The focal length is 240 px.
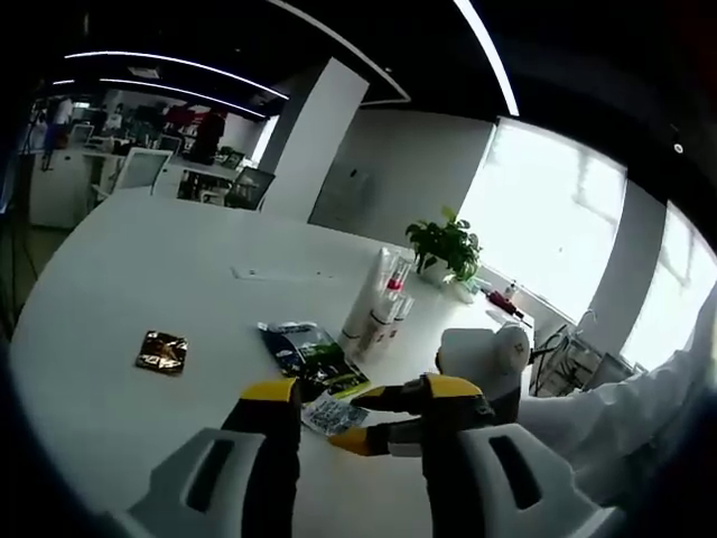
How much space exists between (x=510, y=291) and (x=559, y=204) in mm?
1361

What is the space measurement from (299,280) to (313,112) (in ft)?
8.857

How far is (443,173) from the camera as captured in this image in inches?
101.99

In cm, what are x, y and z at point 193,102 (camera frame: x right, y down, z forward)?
(-402.0, -395.3, 341.6)

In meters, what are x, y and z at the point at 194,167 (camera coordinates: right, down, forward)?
(-1.677, -1.014, 1.751)

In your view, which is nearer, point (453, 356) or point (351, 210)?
point (453, 356)

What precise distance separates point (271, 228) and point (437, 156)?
2.545 meters

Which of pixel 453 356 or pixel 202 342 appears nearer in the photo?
pixel 453 356

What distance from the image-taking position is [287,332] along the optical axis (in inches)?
13.82

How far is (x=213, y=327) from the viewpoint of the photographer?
28.4 cm

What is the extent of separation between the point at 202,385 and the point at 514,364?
299 millimetres

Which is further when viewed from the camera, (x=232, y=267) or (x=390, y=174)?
(x=390, y=174)

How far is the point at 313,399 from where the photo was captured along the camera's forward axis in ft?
0.830

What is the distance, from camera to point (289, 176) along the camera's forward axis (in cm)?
266.4

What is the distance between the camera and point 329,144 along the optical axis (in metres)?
2.742

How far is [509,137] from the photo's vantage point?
2085mm

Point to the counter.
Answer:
(134,280)

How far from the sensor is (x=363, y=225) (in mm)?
3301
